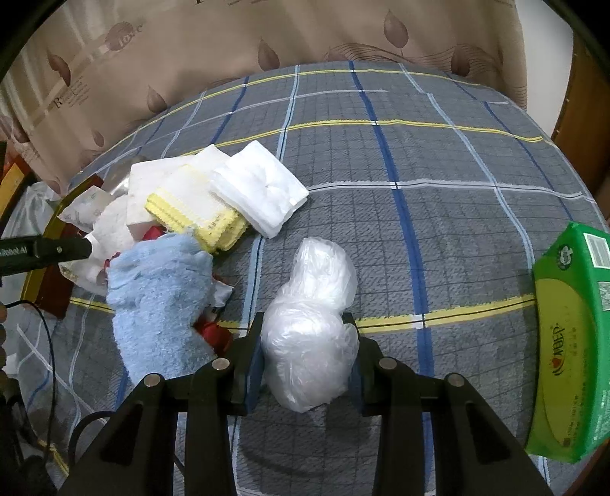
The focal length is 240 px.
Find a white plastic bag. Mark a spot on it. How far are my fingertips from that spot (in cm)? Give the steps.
Where the fingertips would meet: at (306, 324), depth: about 12.9 cm
White plastic bag: at (310, 348), depth: about 8.9 cm
Ahead = object depth - fingertip depth = 8.9 - 12.9 = -4.0 cm
Right of the fingertips: about 0.1 cm
Down from the fingertips: about -0.1 cm
Straight-line distance = sqrt(ahead^2 + right^2 + down^2) = sqrt((-4.0)^2 + 0.1^2 + (-0.1)^2) = 4.0 cm
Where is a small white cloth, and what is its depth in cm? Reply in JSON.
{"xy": [252, 181], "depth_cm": 15.0}
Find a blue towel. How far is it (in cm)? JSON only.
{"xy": [159, 283], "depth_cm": 10.2}
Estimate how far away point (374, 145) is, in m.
0.203
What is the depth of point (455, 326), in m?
0.111
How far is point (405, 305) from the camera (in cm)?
12.3
